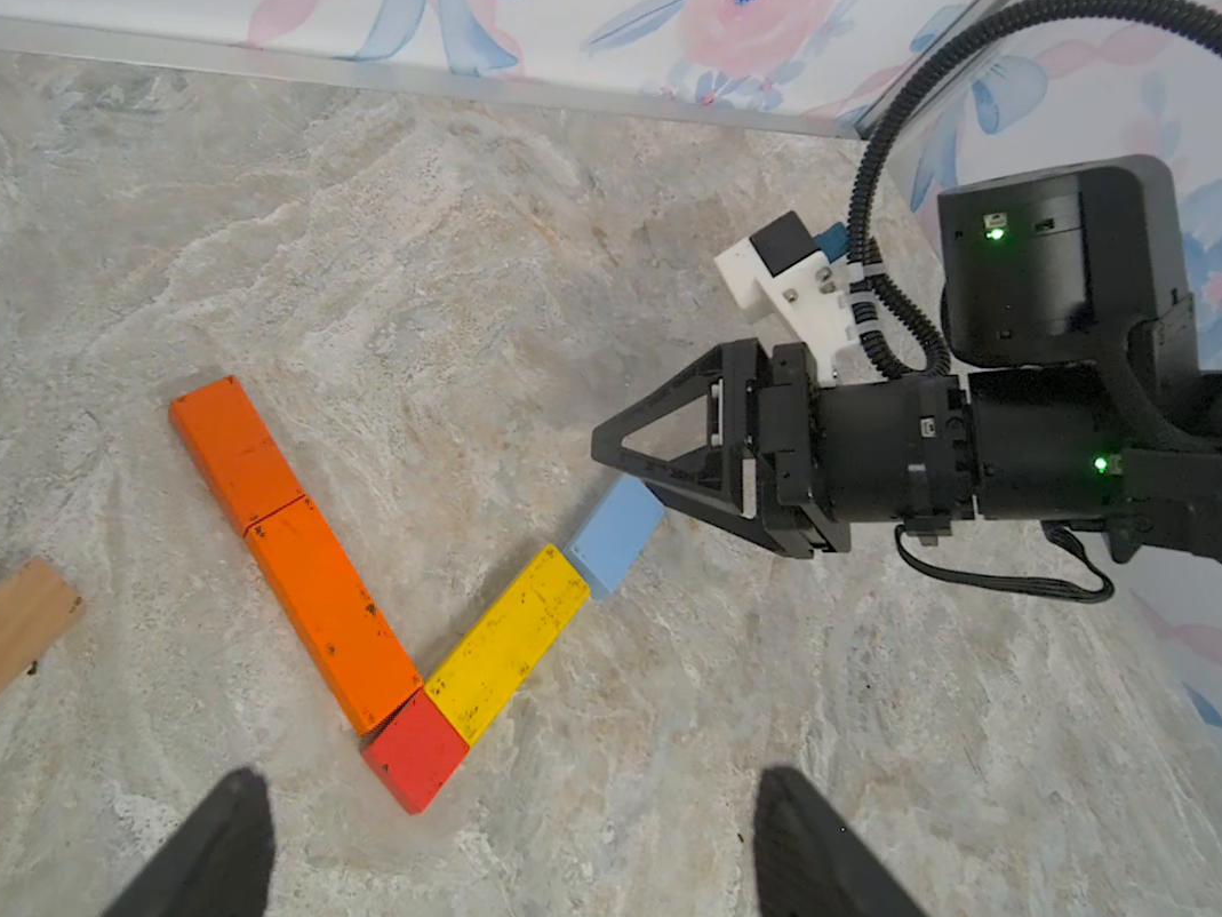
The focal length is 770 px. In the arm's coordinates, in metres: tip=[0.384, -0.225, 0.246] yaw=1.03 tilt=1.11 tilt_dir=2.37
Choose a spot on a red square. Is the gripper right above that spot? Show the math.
Red square: at (414, 752)
Spot straight below the gripper: (247, 874)
Offset right in the picture ≈ 0.054 m
Offset up in the picture ≈ 0.038 m
Picture right, in the arm's axes = (cos(yaw), sin(yaw)) = (cos(1.03), sin(1.03)) = (0.515, 0.857)
Picture up, in the arm's axes = (-sin(yaw), cos(yaw)) = (-0.857, 0.515)
Move = offset right × picture right + offset up × picture up = 0.054 × (0.515, 0.857) + 0.038 × (-0.857, 0.515) = (-0.005, 0.066) m
Goal = tip + move = (0.384, -0.225) + (-0.005, 0.066) = (0.379, -0.159) m
Distance to move = √((-0.005)² + 0.066²) = 0.066 m
Lined up (within 0.02 m)? 0.066 ≥ 0.02, so no
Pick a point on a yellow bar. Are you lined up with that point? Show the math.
Yellow bar: at (508, 645)
Spot straight below the gripper: (247, 874)
Offset right in the picture ≈ 0.094 m
Offset up in the picture ≈ 0.081 m
Picture right, in the arm's axes = (cos(yaw), sin(yaw)) = (cos(1.03), sin(1.03)) = (0.515, 0.857)
Picture up, in the arm's axes = (-sin(yaw), cos(yaw)) = (-0.857, 0.515)
Move = offset right × picture right + offset up × picture up = 0.094 × (0.515, 0.857) + 0.081 × (-0.857, 0.515) = (-0.021, 0.122) m
Goal = tip + move = (0.384, -0.225) + (-0.021, 0.122) = (0.363, -0.103) m
Distance to move = √((-0.021)² + 0.122²) = 0.124 m
Lined up (within 0.02 m)? 0.124 ≥ 0.02, so no
